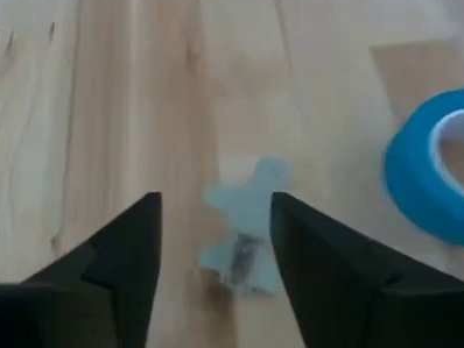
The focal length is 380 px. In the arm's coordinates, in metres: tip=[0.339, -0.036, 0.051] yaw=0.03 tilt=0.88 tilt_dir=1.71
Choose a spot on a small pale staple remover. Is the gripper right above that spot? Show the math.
Small pale staple remover: at (240, 225)
Going straight down, the gripper lands at: (226, 258)
Offset right in the picture ≈ 0.006 m
Offset up in the picture ≈ 0.012 m
Picture right, in the arm's axes = (cos(yaw), sin(yaw)) = (cos(0.03), sin(0.03)) = (1.000, 0.030)
Picture up, in the arm's axes = (-sin(yaw), cos(yaw)) = (-0.030, 1.000)
Move = offset right × picture right + offset up × picture up = 0.006 × (1.000, 0.030) + 0.012 × (-0.030, 1.000) = (0.006, 0.012) m
New position = tip + move = (0.339, -0.036) + (0.006, 0.012) = (0.345, -0.024) m
Length of the move = √(0.006² + 0.012²) = 0.013 m
Lined up (within 0.02 m)? 0.013 < 0.02, so yes
